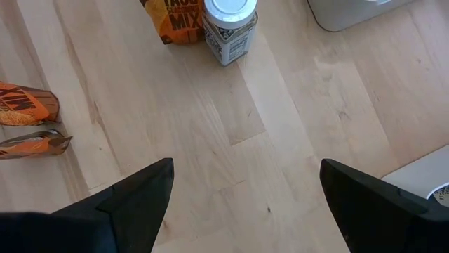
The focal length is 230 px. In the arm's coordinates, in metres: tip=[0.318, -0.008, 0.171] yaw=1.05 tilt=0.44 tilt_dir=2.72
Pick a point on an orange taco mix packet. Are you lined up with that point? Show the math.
Orange taco mix packet: pixel (29, 104)
Where the gripper would land: (240, 153)
Gap right in the picture ≈ -0.232 m
Gap up in the picture ≈ 0.053 m
Picture right, in the arm's axes = (cos(yaw), sin(yaw)) = (cos(1.05), sin(1.05)) = (0.498, 0.867)
Picture up, in the arm's axes = (-sin(yaw), cos(yaw)) = (-0.867, 0.498)
Move = gap right * picture right + gap up * picture up = -0.232 * (0.498, 0.867) + 0.053 * (-0.867, 0.498) = (-0.161, -0.175) m
New position = tip + move = (0.318, -0.008) + (-0.161, -0.175) = (0.157, -0.183) m
Distance to move = sqrt((-0.161)^2 + (-0.175)^2) = 0.238 m
Lined up (within 0.02 m)? 0.238 >= 0.02, so no
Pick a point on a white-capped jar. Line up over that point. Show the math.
White-capped jar: pixel (229, 16)
Where the gripper would land: (240, 153)
Gap right in the picture ≈ -0.011 m
Gap up in the picture ≈ 0.115 m
Picture right, in the arm's axes = (cos(yaw), sin(yaw)) = (cos(1.05), sin(1.05)) = (0.498, 0.867)
Picture up, in the arm's axes = (-sin(yaw), cos(yaw)) = (-0.867, 0.498)
Move = gap right * picture right + gap up * picture up = -0.011 * (0.498, 0.867) + 0.115 * (-0.867, 0.498) = (-0.105, 0.048) m
New position = tip + move = (0.318, -0.008) + (-0.105, 0.048) = (0.213, 0.040) m
Distance to move = sqrt((-0.105)^2 + 0.048^2) = 0.115 m
Lined up to begin with (within 0.02 m)? 0.115 >= 0.02, so no
